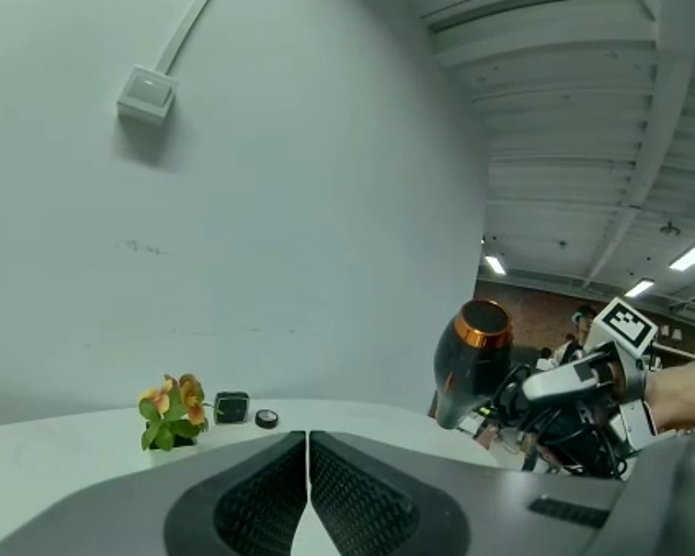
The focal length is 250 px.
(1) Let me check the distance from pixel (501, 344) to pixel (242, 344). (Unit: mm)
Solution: Estimated: 479 millimetres.
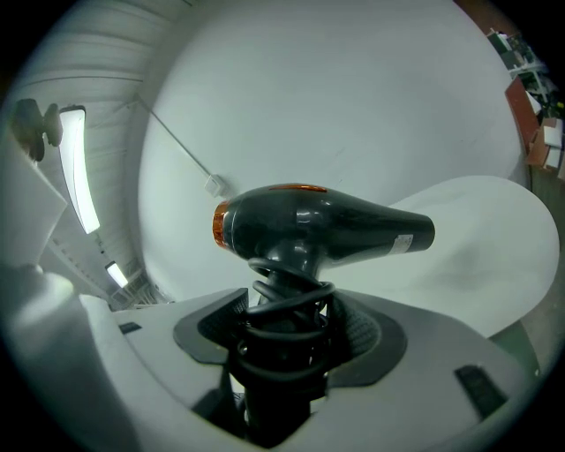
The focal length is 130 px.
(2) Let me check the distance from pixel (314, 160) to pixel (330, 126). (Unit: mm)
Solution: Estimated: 135 millimetres.
